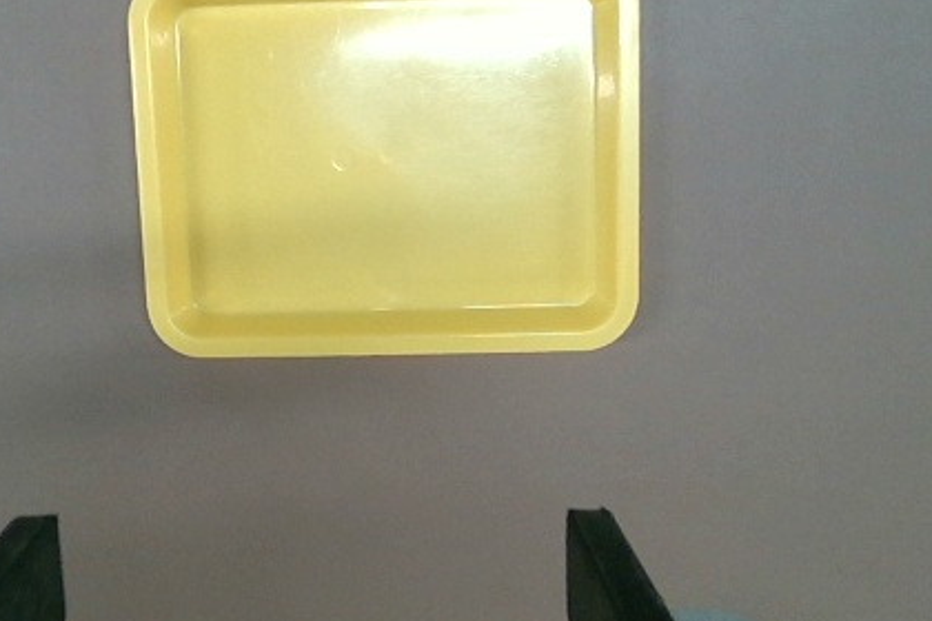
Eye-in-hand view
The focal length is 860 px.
Which way and how far, on each of its three axes, should the hand travel to reach the yellow tray at pixel <389, 143>?
[a] 27 mm left, 59 mm down and 436 mm forward
[b] 27 mm right, 59 mm up and 436 mm forward
[c] 27 mm left, 59 mm up and 436 mm forward
[d] 27 mm right, 59 mm down and 436 mm forward
b
